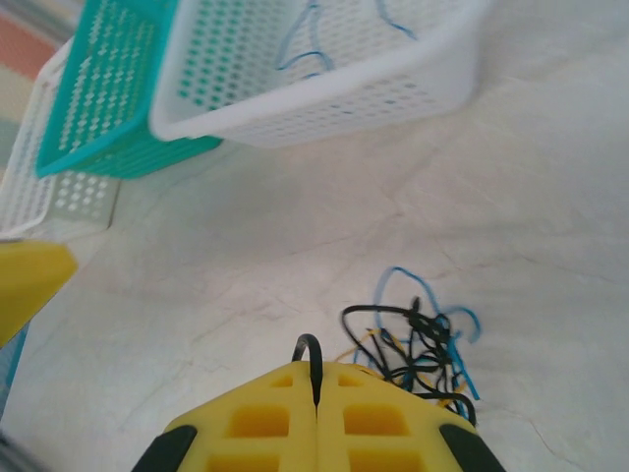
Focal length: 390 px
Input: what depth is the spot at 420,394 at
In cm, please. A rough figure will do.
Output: about 23 cm
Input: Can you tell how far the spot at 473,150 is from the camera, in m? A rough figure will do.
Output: about 0.25 m
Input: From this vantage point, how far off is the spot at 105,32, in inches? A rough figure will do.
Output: about 22 in
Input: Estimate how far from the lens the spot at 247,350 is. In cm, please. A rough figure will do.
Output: about 32 cm
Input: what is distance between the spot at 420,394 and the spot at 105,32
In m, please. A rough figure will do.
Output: about 0.62 m
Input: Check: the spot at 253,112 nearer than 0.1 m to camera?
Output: no
